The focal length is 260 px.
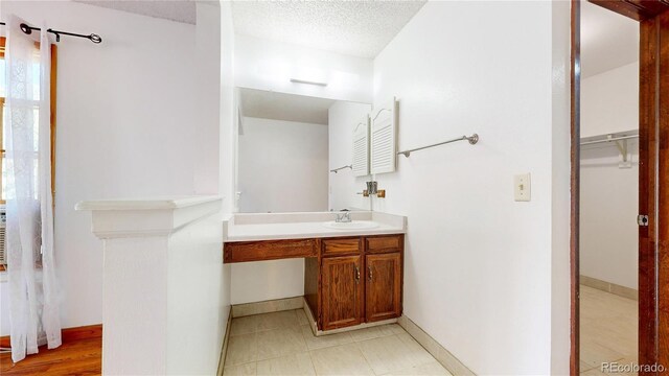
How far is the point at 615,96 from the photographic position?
1335mm

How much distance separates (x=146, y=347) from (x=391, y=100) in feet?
6.76

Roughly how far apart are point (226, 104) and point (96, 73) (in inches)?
41.7

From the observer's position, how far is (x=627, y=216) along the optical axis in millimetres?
1291

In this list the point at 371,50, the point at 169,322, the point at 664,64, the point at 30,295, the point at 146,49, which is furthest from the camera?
the point at 371,50

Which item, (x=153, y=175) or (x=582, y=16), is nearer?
(x=582, y=16)

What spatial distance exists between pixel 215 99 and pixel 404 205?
1455 mm

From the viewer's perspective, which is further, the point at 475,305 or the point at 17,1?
the point at 17,1

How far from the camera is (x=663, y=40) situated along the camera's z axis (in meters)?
1.13

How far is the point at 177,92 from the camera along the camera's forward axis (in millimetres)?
2037

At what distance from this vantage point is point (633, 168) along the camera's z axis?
1.30 m

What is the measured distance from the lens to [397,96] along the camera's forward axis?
211 centimetres

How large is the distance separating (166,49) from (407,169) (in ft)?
6.72

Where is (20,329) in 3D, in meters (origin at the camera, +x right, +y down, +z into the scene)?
(-1.89, 0.85, 1.59)

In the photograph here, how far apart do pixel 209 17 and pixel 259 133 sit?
0.92 metres

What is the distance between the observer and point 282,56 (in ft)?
7.41

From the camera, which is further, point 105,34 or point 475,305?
point 105,34

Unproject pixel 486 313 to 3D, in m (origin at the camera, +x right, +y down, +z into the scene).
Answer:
(0.77, 0.64, 1.33)

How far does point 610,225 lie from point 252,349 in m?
2.18

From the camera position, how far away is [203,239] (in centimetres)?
101

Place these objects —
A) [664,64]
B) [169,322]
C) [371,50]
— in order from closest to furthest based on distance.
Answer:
[169,322]
[664,64]
[371,50]

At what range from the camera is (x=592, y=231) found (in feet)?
4.28

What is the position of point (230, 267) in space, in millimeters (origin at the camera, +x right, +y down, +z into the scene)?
(-836, 643, 2117)
